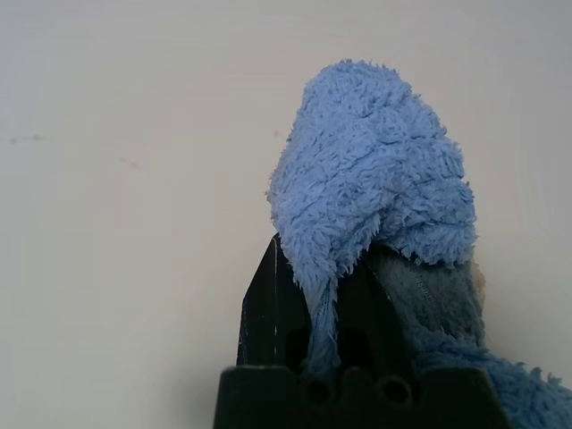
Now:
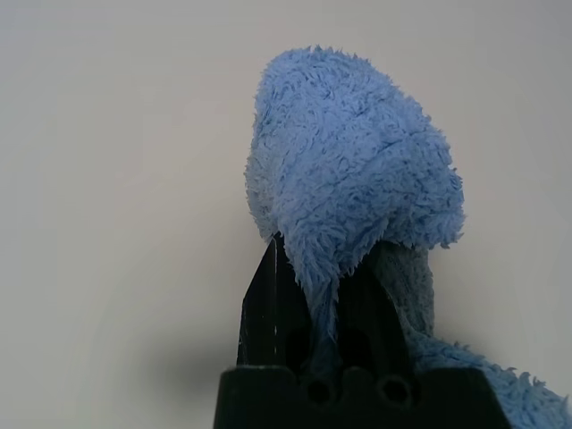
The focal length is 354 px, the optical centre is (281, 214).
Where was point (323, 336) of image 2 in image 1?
moved
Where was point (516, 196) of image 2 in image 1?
out of view
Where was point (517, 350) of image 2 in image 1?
out of view
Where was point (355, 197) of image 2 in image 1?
moved
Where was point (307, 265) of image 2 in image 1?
moved
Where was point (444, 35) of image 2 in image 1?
out of view
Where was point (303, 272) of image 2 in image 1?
moved
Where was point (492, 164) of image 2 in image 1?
out of view
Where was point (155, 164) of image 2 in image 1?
hidden
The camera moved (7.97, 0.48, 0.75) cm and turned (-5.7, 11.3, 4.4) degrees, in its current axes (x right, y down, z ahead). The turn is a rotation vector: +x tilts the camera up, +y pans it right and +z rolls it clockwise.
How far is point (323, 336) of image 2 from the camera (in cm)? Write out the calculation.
Same point in image 1: it moved, so can't triangulate
Estimated depth ~ 8.5 cm
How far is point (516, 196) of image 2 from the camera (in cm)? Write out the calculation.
Same point in image 1: out of view, so can't triangulate
Estimated depth ~ 15.0 cm
